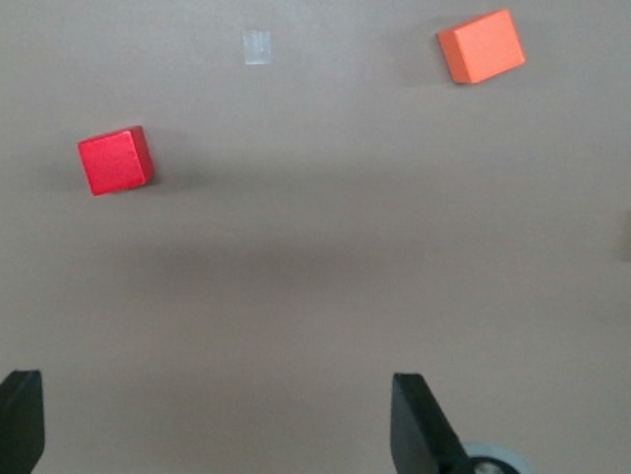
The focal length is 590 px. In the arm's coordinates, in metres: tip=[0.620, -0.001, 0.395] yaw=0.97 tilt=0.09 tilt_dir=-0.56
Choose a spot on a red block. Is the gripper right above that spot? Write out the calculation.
Red block: at (118, 164)
Going straight down, the gripper lands at: (244, 152)
Error right in the image ≈ -0.109 m
Error up in the image ≈ 0.000 m
Image right, in the arm's axes = (cos(yaw), sin(yaw)) = (cos(0.97), sin(0.97)) = (0.565, 0.825)
Image up, in the arm's axes = (-sin(yaw), cos(yaw)) = (-0.825, 0.565)
Move = error right × image right + error up × image up = -0.109 × (0.565, 0.825) + 0.000 × (-0.825, 0.565) = (-0.062, -0.090) m
Target = tip + move = (0.620, -0.001) + (-0.062, -0.090) = (0.558, -0.091) m
Length of the move = √((-0.062)² + (-0.090)²) = 0.109 m
Lined up (within 0.02 m)? 0.109 ≥ 0.02, so no
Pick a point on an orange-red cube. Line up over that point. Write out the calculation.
Orange-red cube: at (482, 48)
Going straight down, the gripper lands at: (244, 152)
Error right in the image ≈ 0.207 m
Error up in the image ≈ 0.093 m
Image right, in the arm's axes = (cos(yaw), sin(yaw)) = (cos(0.97), sin(0.97)) = (0.565, 0.825)
Image up, in the arm's axes = (-sin(yaw), cos(yaw)) = (-0.825, 0.565)
Move = error right × image right + error up × image up = 0.207 × (0.565, 0.825) + 0.093 × (-0.825, 0.565) = (0.040, 0.223) m
Target = tip + move = (0.620, -0.001) + (0.040, 0.223) = (0.660, 0.222) m
Length of the move = √(0.040² + 0.223²) = 0.227 m
Lined up before the move (within 0.02 m)? 0.227 ≥ 0.02, so no
